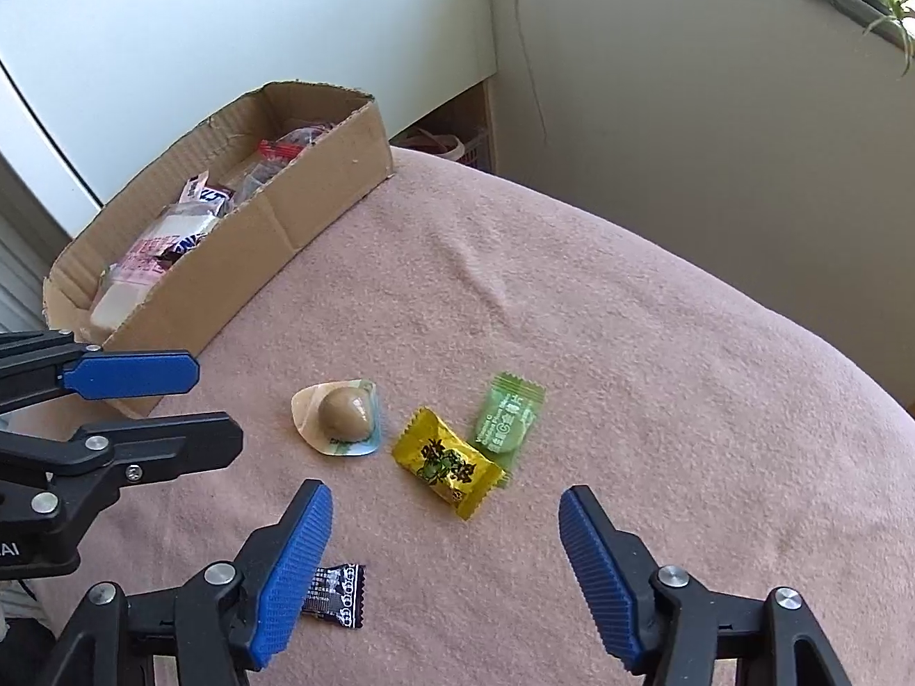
Edge to edge, the small sweet at (x=429, y=447) spans 2.3 cm.
The green translucent candy wrapper has a depth from the camera of 18.5 cm.
Of the cardboard box at (x=258, y=238) and the small sweet at (x=429, y=447), the one sitting further away is the cardboard box.
